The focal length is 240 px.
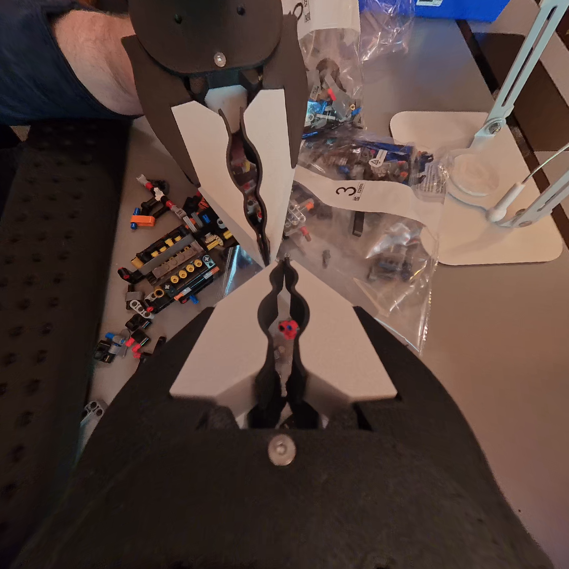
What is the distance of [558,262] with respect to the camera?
0.885ft

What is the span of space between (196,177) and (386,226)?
167 millimetres

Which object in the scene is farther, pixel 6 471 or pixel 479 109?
pixel 479 109

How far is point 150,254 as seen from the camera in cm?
21.2

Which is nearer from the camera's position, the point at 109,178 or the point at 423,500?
the point at 423,500

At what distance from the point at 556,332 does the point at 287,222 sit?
0.30m

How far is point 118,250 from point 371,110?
36.3 centimetres

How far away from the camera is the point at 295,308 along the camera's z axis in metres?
0.11

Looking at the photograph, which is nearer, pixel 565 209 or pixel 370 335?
pixel 370 335

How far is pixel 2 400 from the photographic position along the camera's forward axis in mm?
176

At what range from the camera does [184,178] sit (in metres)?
0.27

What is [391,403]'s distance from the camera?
0.205 feet

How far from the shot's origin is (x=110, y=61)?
7.38 inches

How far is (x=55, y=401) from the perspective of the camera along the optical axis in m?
0.18

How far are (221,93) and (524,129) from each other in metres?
0.43

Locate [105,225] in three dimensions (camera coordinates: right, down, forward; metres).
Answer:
(-0.176, -0.059, 0.235)

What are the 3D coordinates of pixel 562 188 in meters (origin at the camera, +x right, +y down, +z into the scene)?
(0.239, -0.083, 0.205)
